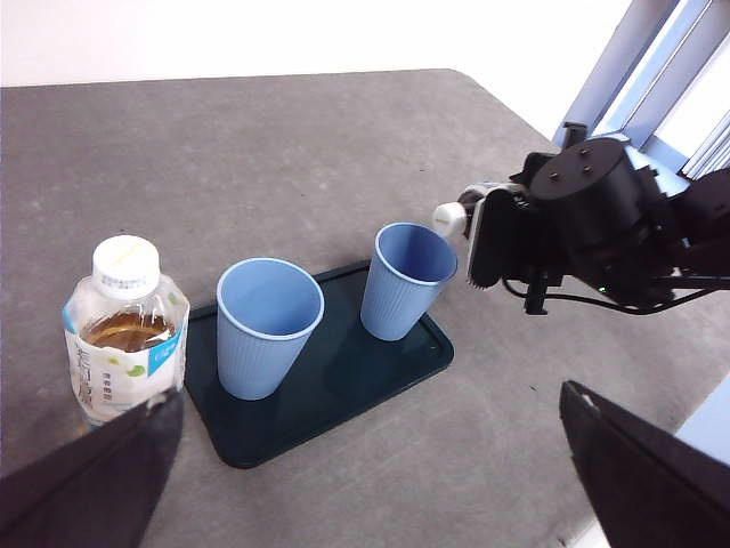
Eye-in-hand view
### How far is the tray @ [346, 371] displaced sideways from the gripper fingers? Measure in cm. Round it.
left 3cm

### Would lining up on the bottle @ [126, 313] mean heading right?
no

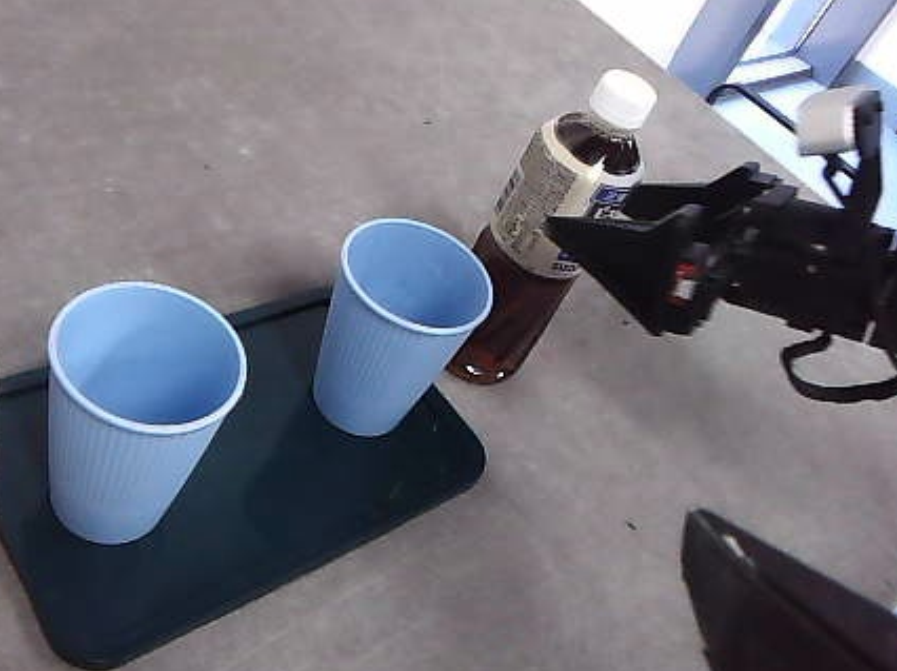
### How far is the bottle @ [582, 167] displaced sideways from the gripper fingers? Measure in cm. Round it.
right 13cm

### Would lining up on the tray @ [287, 493] mean heading right?
no

